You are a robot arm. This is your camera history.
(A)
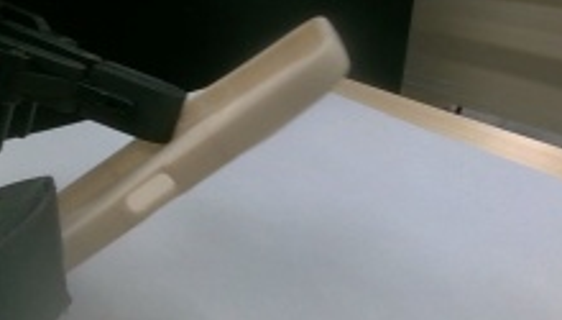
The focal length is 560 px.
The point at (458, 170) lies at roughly 45 centimetres from the camera.
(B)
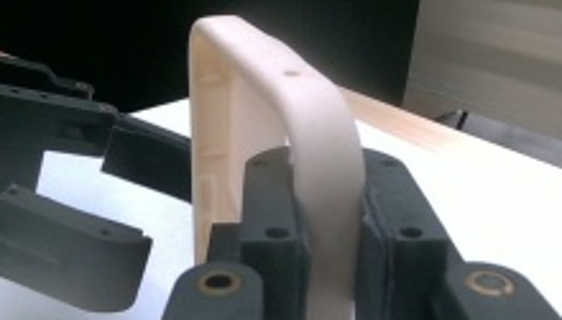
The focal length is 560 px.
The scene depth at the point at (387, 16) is 139 centimetres.
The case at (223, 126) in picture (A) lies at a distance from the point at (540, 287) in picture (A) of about 21 centimetres.
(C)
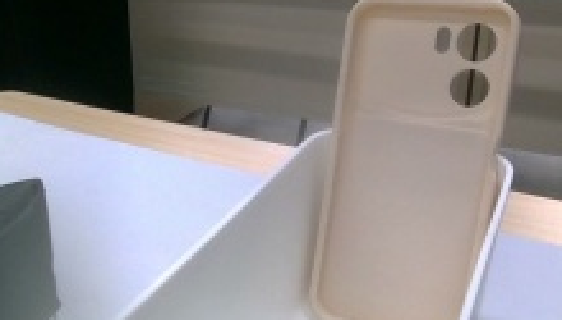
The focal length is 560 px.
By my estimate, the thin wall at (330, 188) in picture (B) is 9 centimetres from the camera.
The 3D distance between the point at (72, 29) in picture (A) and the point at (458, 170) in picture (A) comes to 114 centimetres.
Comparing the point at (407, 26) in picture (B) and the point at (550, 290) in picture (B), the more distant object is the point at (407, 26) in picture (B).
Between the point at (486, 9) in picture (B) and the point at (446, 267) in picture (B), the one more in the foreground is the point at (446, 267) in picture (B).
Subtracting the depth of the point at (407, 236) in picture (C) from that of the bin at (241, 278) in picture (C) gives -5 centimetres.
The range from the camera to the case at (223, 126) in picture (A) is 22 centimetres.
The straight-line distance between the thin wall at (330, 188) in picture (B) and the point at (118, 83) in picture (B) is 143 centimetres.
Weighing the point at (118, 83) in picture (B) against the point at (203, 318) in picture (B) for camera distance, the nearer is the point at (203, 318) in picture (B).
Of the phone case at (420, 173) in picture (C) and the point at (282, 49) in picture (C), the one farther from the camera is the point at (282, 49) in picture (C).
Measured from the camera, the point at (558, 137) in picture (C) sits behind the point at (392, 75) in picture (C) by 112 centimetres.
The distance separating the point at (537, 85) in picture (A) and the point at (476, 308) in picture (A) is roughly 140 centimetres.
